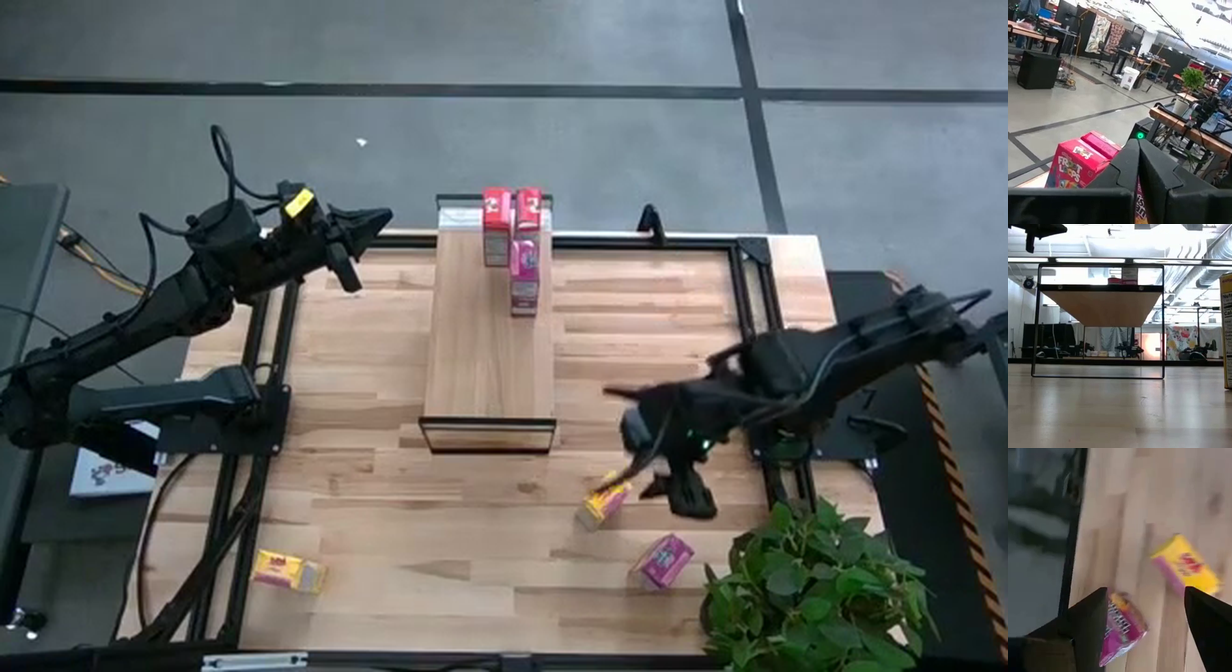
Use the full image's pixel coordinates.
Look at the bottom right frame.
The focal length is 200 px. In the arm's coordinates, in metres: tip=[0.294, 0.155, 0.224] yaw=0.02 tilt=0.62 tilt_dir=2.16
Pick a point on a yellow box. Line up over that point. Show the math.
Yellow box: at (1186, 566)
Where the gripper would land: (1188, 592)
Offset right in the picture ≈ 0.011 m
Offset up in the picture ≈ 0.027 m
Picture right, in the arm's axes = (cos(yaw), sin(yaw)) = (cos(0.02), sin(0.02)) = (1.000, 0.020)
Picture up, in the arm's axes = (-sin(yaw), cos(yaw)) = (-0.020, 1.000)
Move = offset right × picture right + offset up × picture up = 0.011 × (1.000, 0.020) + 0.027 × (-0.020, 1.000) = (0.010, 0.027) m
Goal = tip + move = (0.294, 0.155) + (0.010, 0.027) = (0.304, 0.182) m
Distance to move = √(0.010² + 0.027²) = 0.029 m
Lined up already (within 0.02 m)? 0.029 ≥ 0.02, so no
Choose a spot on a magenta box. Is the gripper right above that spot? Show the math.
Magenta box: at (1122, 625)
Where the gripper would land: (1188, 592)
Offset right in the picture ≈ -0.075 m
Offset up in the picture ≈ -0.044 m
Picture right, in the arm's axes = (cos(yaw), sin(yaw)) = (cos(0.02), sin(0.02)) = (1.000, 0.020)
Picture up, in the arm's axes = (-sin(yaw), cos(yaw)) = (-0.020, 1.000)
Move = offset right × picture right + offset up × picture up = -0.075 × (1.000, 0.020) + (-0.044) × (-0.020, 1.000) = (-0.074, -0.045) m
Goal = tip + move = (0.294, 0.155) + (-0.074, -0.045) = (0.220, 0.110) m
Distance to move = √((-0.074)² + (-0.045)²) = 0.087 m
Lined up (within 0.02 m)? 0.087 ≥ 0.02, so no
